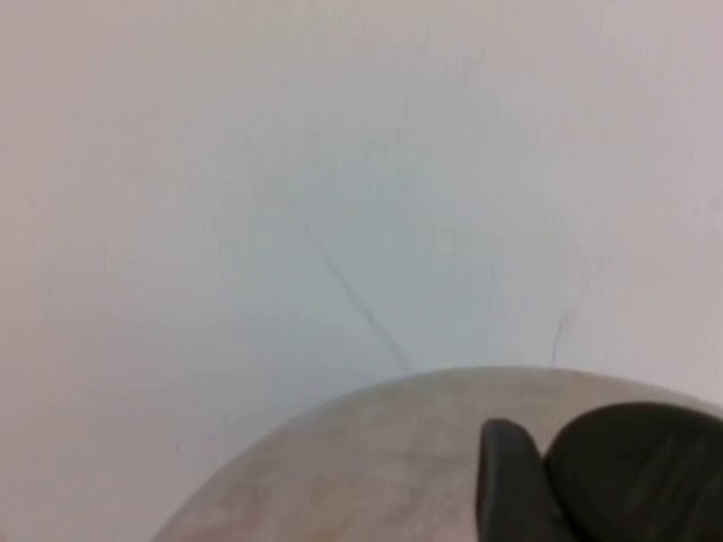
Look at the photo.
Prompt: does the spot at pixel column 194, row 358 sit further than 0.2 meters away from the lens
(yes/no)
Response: yes

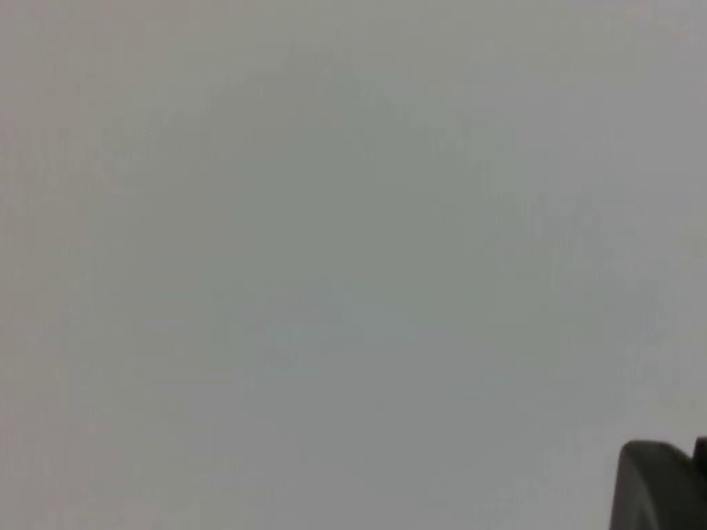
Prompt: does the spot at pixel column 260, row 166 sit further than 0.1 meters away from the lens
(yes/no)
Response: yes

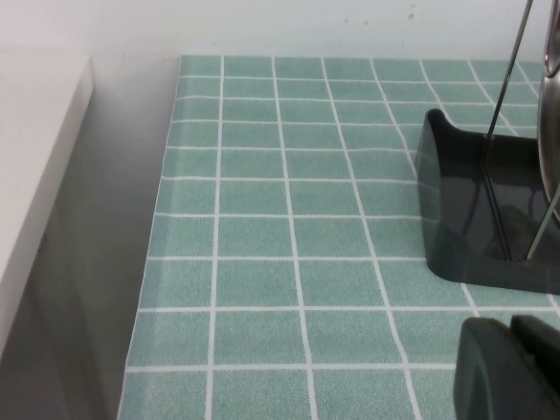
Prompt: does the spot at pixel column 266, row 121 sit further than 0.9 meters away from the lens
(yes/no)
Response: no

